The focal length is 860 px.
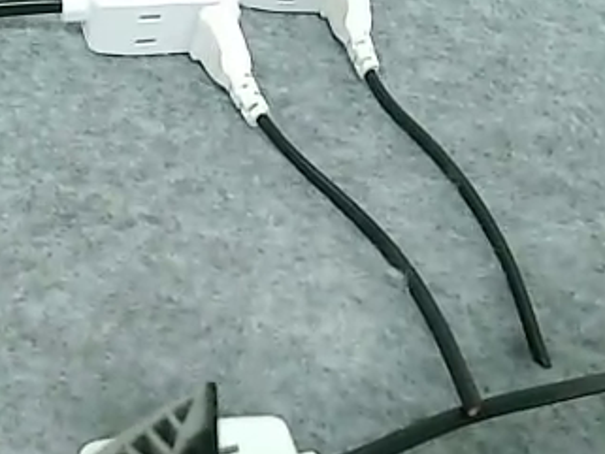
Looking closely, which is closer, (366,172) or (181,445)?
(181,445)

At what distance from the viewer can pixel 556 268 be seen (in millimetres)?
255

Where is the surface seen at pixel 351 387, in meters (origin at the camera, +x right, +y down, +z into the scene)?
(0.013, 0.041, 0.219)

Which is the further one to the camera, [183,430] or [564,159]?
[564,159]

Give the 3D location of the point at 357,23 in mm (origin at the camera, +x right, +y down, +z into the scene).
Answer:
(17, -64, 270)

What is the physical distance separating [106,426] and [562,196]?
15.6cm

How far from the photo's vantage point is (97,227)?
21.8 cm

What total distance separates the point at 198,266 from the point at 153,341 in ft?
0.080

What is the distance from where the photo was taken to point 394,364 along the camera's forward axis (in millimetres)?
226

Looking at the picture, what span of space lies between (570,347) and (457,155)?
0.068 meters

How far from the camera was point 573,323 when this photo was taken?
0.247 m

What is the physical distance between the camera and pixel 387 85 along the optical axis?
275 mm

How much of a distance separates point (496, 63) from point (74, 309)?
167 mm

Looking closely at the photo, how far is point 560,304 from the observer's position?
249 mm

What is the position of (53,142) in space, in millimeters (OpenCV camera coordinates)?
(-66, -22, 226)

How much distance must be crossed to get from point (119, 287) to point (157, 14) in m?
0.081

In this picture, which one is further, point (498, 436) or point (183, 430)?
point (498, 436)

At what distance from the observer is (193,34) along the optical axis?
0.827 ft

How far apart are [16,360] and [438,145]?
13.7 centimetres

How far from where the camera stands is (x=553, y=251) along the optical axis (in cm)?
25.7

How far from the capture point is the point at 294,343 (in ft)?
0.722
